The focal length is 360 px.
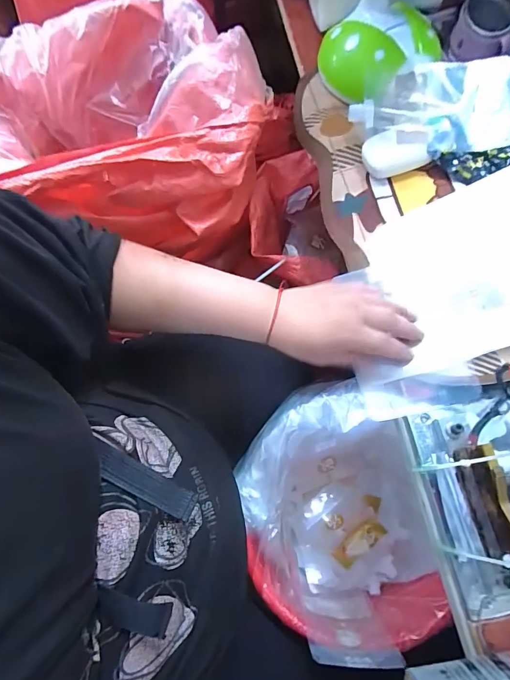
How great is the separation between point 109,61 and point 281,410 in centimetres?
54.4

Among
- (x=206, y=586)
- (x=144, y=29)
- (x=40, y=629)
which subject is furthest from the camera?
(x=144, y=29)

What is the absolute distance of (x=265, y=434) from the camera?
0.548 meters

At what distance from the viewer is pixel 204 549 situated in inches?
12.66

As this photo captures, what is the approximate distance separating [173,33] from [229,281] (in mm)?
350

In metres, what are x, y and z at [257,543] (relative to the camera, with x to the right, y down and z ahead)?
(0.004, 0.298, 0.492)

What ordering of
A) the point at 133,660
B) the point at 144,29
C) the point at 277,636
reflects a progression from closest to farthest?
the point at 133,660 → the point at 277,636 → the point at 144,29

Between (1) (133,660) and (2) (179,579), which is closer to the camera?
(1) (133,660)

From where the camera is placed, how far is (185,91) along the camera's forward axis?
44.6 cm

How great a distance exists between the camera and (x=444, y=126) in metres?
0.469

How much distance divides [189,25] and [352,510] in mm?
704

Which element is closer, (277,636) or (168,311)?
(168,311)

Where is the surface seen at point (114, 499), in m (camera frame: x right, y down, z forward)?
(-0.112, 0.130, 0.279)

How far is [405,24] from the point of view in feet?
1.664

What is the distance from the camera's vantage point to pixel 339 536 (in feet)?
1.886

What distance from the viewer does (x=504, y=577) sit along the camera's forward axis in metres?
0.296

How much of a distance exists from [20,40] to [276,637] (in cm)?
85.4

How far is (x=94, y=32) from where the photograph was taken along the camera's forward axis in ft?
1.728

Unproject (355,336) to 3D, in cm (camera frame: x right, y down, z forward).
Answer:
(10.3, -0.1, 36.8)

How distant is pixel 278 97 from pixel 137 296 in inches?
24.70

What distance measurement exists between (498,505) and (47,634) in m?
0.343

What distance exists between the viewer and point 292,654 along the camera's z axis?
418mm
